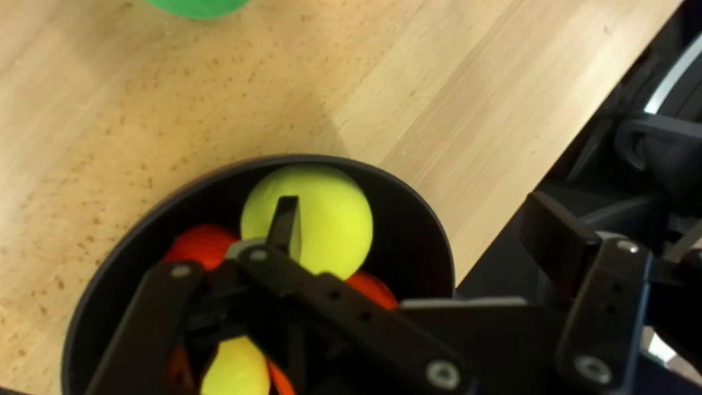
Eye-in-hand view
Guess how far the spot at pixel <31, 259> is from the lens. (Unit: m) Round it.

0.18

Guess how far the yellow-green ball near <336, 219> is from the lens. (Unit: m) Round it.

0.17

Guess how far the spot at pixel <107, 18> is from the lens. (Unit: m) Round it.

0.17

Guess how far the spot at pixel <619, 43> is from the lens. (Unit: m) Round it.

0.30

